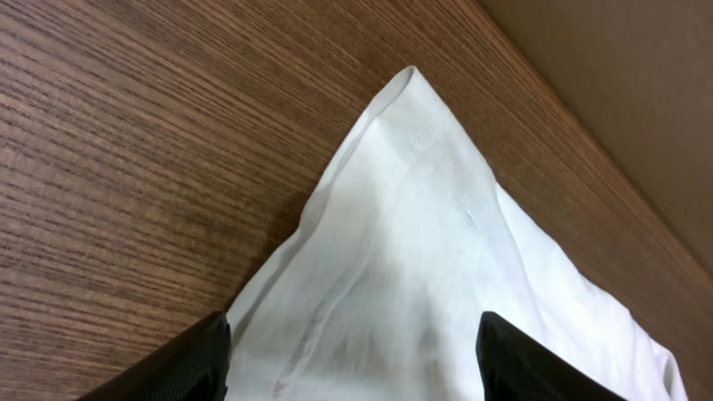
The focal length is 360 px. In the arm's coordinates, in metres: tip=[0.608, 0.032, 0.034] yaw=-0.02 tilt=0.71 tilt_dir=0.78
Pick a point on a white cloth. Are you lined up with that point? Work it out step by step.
White cloth: pixel (417, 251)
Going straight down, the gripper lands at: (297, 298)
Offset right in the picture ≈ 0.054 m
Offset up in the picture ≈ 0.015 m
Picture right, in the arm's axes = (cos(yaw), sin(yaw)) = (cos(-0.02), sin(-0.02)) = (1.000, -0.020)
Picture up, in the arm's axes = (-sin(yaw), cos(yaw)) = (0.020, 1.000)
Move = offset right × picture right + offset up × picture up = 0.054 × (1.000, -0.020) + 0.015 × (0.020, 1.000) = (0.054, 0.014) m
Target = tip + move = (0.608, 0.032) + (0.054, 0.014) = (0.662, 0.046) m
Distance to move = √(0.054² + 0.014²) = 0.056 m
Lined up (within 0.02 m)? 0.056 ≥ 0.02, so no
